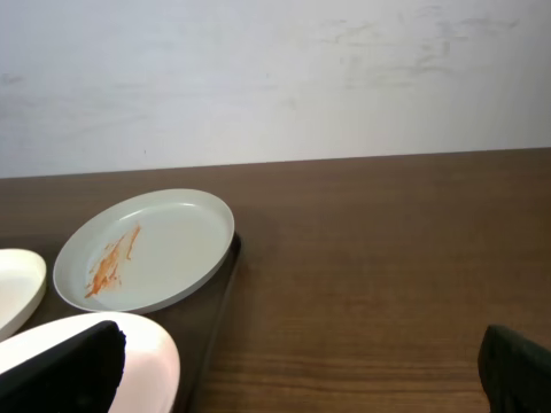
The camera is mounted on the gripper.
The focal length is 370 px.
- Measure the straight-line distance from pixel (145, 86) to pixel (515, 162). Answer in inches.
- 22.9 in
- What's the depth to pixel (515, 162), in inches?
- 20.8 in
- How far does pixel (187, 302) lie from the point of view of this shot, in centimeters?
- 36.0 cm
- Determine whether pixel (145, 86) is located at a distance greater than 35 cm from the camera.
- Yep
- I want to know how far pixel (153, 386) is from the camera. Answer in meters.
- 0.275 m
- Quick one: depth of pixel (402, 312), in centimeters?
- 31.4 cm
